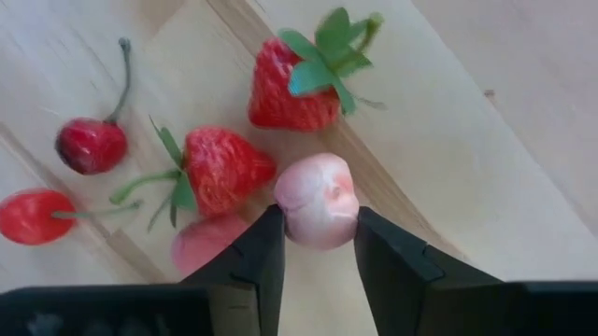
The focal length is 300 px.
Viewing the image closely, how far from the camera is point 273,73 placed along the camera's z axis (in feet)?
0.292

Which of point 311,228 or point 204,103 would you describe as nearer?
point 311,228

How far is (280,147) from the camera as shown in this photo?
0.121 m

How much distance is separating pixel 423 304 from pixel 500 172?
0.076m

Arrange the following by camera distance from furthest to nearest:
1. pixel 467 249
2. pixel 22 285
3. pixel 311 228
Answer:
1. pixel 22 285
2. pixel 467 249
3. pixel 311 228

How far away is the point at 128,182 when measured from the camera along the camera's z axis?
134 mm

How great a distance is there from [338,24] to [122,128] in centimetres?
9.9

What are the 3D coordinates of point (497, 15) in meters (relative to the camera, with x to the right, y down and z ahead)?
(0.068, -0.052, 0.103)

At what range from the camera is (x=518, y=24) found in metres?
0.103

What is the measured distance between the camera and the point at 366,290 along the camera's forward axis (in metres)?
0.092

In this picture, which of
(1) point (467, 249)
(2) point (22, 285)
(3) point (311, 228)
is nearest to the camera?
(3) point (311, 228)

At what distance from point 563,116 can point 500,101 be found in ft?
0.073

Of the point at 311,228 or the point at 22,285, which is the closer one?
the point at 311,228

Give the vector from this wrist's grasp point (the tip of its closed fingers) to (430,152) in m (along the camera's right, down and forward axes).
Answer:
(0.039, -0.024, 0.005)

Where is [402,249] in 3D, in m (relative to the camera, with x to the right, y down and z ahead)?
(0.025, 0.019, 0.073)

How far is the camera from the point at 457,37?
0.106 metres

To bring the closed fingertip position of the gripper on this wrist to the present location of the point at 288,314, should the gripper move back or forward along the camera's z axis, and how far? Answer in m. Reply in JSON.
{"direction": "forward", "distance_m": 0.027}

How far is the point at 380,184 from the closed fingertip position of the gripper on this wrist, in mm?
27

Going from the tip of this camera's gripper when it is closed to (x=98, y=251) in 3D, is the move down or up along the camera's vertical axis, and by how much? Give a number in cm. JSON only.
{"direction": "down", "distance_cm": 2.1}

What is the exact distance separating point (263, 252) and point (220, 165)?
0.038 meters

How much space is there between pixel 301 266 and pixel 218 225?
1.66 inches

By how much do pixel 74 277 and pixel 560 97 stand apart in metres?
0.220

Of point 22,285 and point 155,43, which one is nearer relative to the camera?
point 155,43

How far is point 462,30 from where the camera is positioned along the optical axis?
0.105 metres

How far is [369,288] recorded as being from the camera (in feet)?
0.296

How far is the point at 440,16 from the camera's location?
105 mm

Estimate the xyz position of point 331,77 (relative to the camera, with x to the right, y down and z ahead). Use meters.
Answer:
(0.010, -0.027, 0.091)
